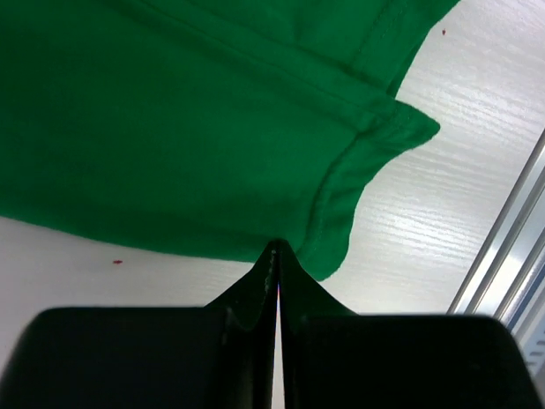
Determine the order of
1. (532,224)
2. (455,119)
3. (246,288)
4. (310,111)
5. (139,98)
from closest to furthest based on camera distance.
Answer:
(246,288) → (139,98) → (310,111) → (455,119) → (532,224)

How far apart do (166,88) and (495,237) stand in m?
0.211

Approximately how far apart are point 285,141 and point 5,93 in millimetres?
101

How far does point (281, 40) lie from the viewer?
13.4 cm

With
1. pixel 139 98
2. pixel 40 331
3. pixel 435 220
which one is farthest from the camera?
pixel 435 220

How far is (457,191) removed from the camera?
0.193 metres

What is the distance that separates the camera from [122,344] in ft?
0.106

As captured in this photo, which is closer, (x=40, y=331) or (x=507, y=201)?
(x=40, y=331)

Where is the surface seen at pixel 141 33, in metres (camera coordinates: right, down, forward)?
(-0.045, -0.059, 0.119)

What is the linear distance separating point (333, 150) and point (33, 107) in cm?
11.7

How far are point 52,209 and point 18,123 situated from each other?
0.109ft

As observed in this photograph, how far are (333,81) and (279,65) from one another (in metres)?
0.025

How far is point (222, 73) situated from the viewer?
131 millimetres

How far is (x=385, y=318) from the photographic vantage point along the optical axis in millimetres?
33

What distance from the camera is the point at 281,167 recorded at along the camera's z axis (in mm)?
154

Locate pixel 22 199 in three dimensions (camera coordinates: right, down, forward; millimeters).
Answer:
(-94, -2, 130)

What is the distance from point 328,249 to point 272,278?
7.9 cm

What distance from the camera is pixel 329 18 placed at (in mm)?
137

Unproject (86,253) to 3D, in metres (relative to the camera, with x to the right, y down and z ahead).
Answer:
(-0.079, 0.021, 0.147)

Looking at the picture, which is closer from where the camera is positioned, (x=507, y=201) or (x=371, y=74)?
(x=371, y=74)

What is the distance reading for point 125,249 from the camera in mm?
151

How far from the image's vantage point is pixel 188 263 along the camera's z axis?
16.2 centimetres

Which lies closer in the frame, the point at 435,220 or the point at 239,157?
the point at 239,157
